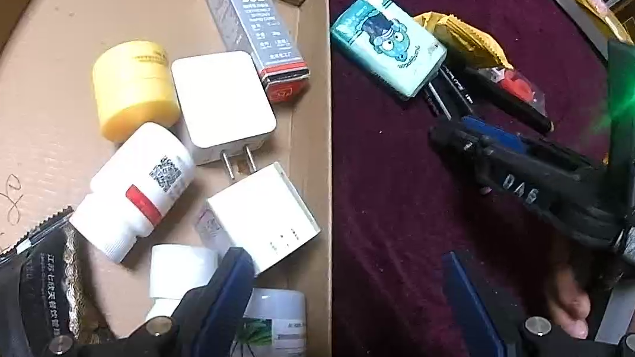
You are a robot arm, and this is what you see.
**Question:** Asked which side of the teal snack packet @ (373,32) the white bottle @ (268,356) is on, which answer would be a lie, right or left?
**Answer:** right

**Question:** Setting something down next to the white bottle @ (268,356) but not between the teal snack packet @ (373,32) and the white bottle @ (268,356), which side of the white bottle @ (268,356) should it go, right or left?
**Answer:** left

